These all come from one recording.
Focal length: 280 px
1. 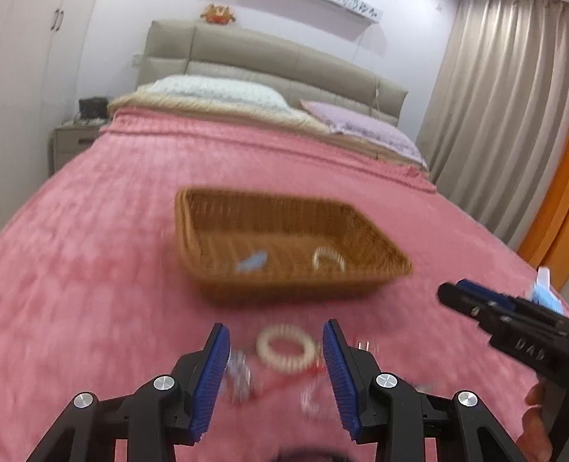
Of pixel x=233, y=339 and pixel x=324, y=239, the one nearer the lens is pixel x=233, y=339.
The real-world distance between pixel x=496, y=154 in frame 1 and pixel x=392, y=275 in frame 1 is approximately 1.98 meters.
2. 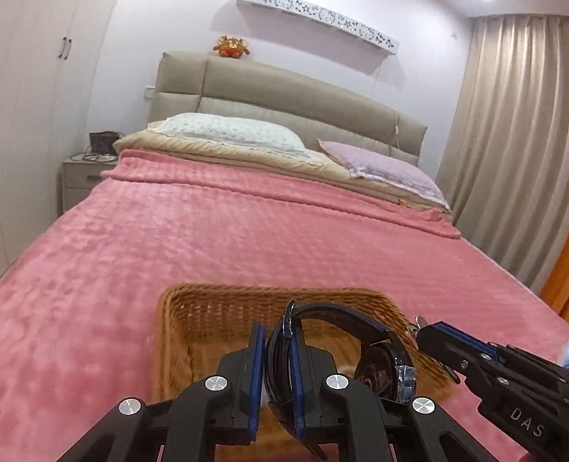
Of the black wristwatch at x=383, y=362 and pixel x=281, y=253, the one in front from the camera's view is the black wristwatch at x=383, y=362.
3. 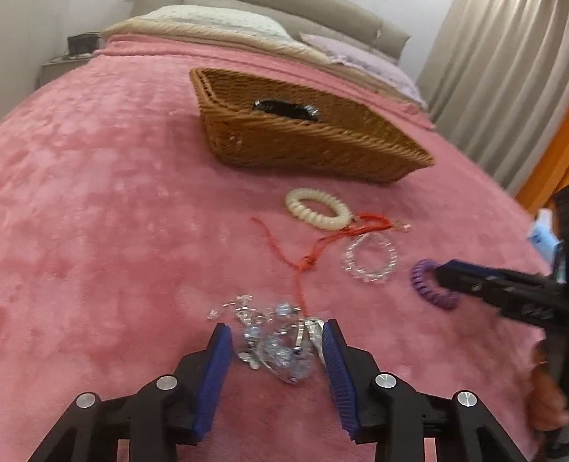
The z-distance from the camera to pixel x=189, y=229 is 0.17 meters.
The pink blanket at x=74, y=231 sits 0.13 meters from the camera.
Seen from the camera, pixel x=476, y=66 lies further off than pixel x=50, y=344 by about 1.44 meters.
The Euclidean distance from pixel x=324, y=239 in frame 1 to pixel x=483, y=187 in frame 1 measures 1.89 meters.
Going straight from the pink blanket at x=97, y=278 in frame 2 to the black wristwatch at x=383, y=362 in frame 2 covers 0.38 meters.
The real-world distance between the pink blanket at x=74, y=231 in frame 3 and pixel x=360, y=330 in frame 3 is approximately 0.18 meters.
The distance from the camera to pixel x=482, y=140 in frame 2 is 1.77 meters.
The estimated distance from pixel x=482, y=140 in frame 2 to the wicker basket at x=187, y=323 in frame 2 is 2.43 meters.
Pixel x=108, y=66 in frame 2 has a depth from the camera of 1.35 meters.
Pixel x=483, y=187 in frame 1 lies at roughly 1.66 meters from the camera.
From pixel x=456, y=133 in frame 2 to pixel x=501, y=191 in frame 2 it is 0.75 meters.
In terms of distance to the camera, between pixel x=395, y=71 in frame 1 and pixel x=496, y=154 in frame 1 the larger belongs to pixel x=395, y=71 in frame 1.
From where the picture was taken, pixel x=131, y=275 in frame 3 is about 0.13 meters away.
